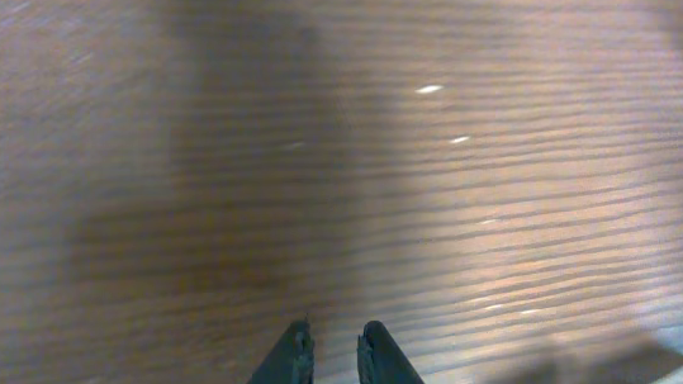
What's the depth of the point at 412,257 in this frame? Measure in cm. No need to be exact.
12 cm
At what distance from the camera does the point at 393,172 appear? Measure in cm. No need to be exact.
12 cm
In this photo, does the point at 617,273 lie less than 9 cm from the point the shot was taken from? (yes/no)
No
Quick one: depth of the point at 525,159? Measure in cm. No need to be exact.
13 cm
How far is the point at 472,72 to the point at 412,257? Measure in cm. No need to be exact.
6 cm
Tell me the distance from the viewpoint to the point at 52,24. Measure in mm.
96 mm
